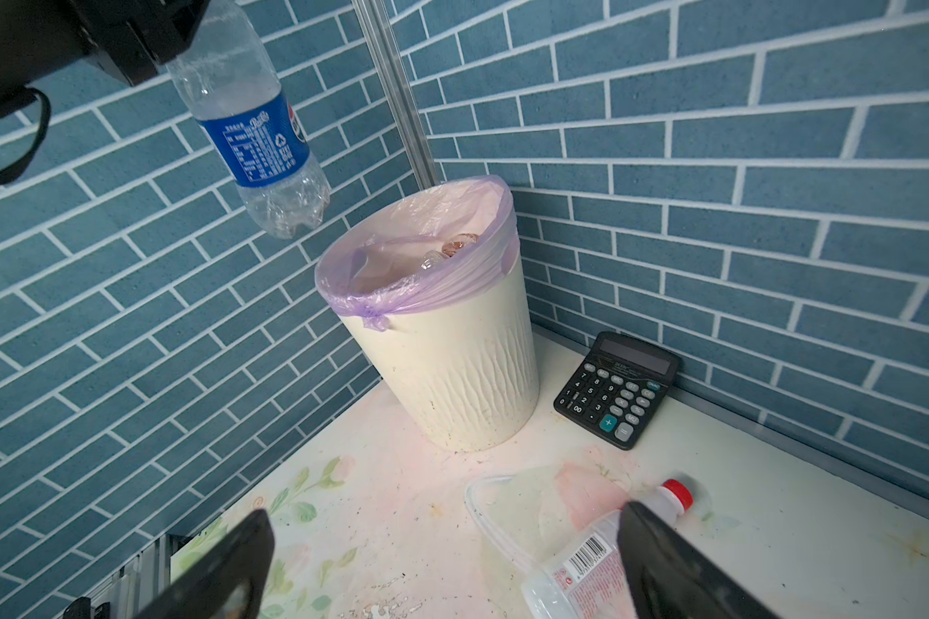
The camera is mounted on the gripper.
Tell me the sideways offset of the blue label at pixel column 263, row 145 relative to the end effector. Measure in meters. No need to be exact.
left by 0.11m

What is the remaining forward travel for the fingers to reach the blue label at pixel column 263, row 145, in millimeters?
188mm

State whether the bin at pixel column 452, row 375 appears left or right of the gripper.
right

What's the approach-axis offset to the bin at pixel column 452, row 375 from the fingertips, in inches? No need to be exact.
11in

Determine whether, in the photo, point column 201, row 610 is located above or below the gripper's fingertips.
below

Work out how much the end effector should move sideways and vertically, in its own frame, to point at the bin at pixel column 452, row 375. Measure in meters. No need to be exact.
right by 0.02m, down by 0.16m

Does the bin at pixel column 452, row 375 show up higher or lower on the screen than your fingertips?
higher

